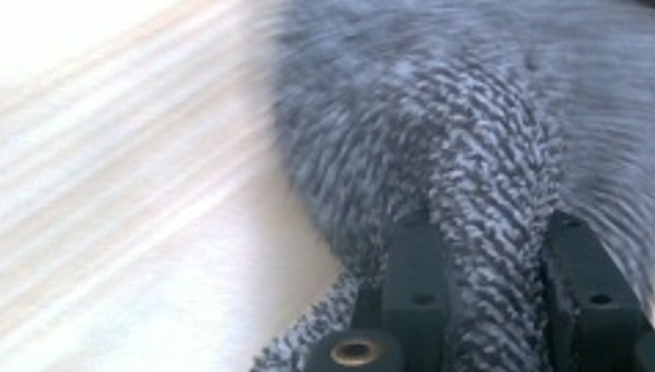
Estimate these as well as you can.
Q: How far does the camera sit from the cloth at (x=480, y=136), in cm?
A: 9 cm.
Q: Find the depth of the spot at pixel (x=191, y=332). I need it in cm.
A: 15 cm.
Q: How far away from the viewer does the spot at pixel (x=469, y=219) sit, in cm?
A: 8 cm.
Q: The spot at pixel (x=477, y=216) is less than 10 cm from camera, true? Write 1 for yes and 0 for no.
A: 1
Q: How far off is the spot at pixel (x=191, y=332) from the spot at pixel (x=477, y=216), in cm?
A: 9 cm.
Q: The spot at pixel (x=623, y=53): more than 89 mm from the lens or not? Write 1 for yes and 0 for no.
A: 1
